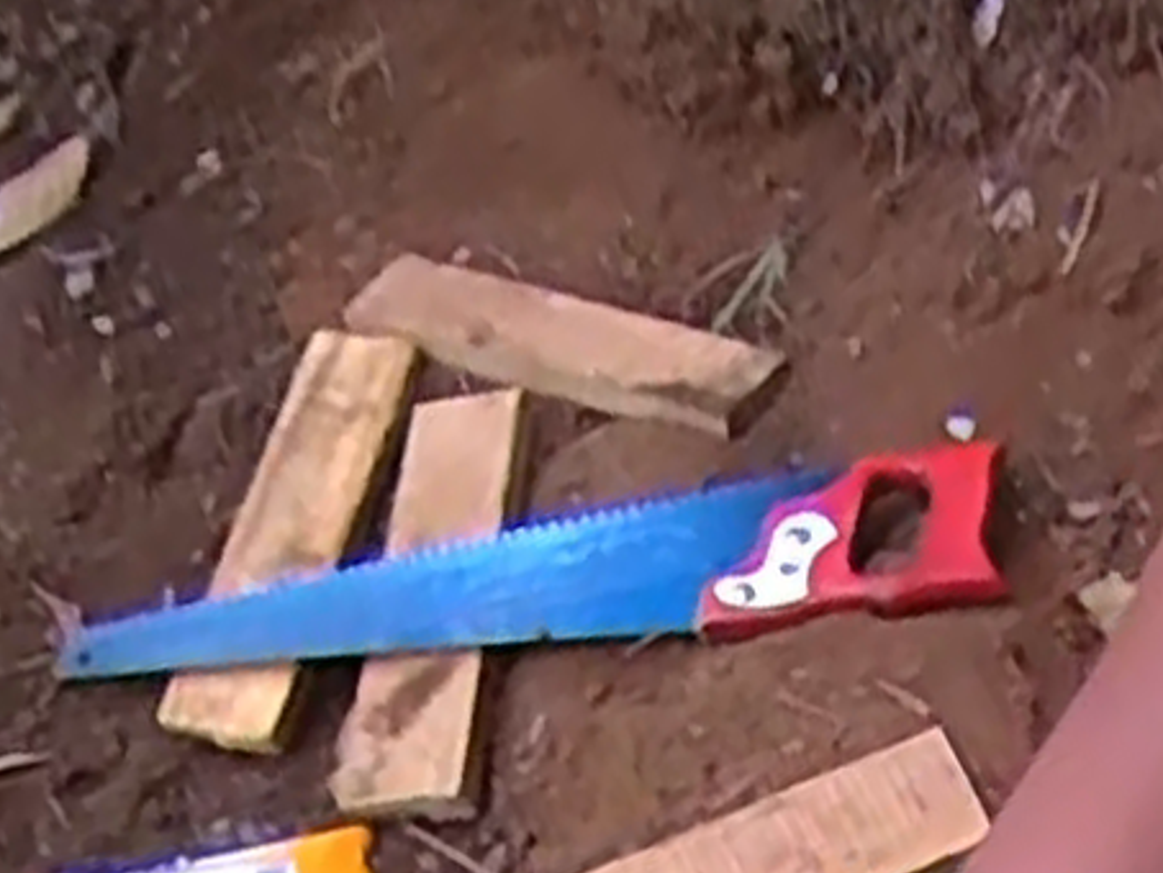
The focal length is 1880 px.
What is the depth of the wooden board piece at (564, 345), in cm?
101.1
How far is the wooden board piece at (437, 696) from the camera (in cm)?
92.5
